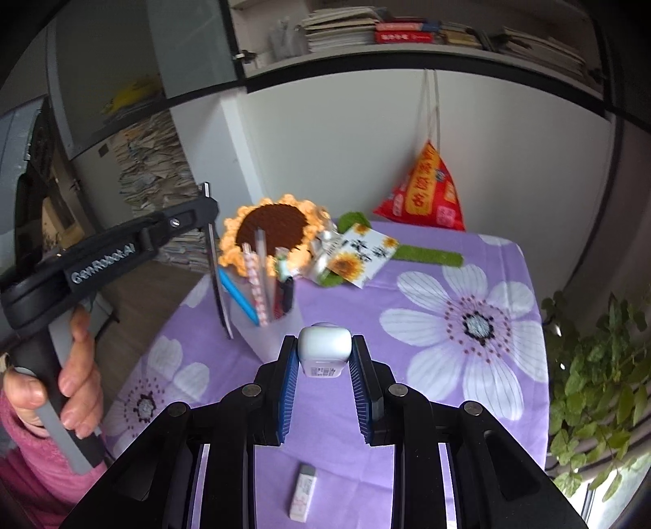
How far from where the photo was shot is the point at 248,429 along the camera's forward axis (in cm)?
6.2

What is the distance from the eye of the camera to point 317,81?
1.558 feet

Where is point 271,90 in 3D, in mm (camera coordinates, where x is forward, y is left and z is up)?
(520, 137, 499)

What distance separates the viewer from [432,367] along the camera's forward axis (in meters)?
0.26

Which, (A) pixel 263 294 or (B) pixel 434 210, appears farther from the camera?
(B) pixel 434 210

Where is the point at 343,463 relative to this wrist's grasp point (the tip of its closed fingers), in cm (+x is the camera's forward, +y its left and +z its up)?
(7.0, -1.9, -14.8)

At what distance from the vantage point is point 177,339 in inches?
13.69

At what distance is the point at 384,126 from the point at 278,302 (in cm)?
50.3

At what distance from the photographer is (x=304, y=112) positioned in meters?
0.55

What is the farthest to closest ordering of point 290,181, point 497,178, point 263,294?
1. point 290,181
2. point 497,178
3. point 263,294

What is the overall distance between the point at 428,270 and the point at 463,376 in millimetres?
179

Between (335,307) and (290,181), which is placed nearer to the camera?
(335,307)

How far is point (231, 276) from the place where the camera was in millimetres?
441

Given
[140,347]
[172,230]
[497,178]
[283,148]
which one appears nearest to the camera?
[172,230]

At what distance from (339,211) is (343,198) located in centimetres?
4.9

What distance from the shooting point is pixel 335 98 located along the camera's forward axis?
1.630 feet

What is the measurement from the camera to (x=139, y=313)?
1.20 meters

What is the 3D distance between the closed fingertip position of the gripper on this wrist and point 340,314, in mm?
212

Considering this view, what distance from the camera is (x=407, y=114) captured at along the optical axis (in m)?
0.47

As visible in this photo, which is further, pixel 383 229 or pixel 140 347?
pixel 140 347

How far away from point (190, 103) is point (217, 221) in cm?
44.9

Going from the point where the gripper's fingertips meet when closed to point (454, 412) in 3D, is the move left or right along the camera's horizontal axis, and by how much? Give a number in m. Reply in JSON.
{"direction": "right", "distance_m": 0.042}

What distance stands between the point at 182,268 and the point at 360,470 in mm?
1581

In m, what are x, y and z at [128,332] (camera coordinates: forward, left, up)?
(1.106, 1.124, -0.314)

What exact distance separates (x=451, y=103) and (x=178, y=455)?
2.159 ft

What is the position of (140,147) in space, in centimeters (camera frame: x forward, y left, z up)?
(83.9, 86.7, 61.9)

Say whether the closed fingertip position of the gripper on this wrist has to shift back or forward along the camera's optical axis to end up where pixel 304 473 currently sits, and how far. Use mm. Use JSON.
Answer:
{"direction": "forward", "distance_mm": 60}
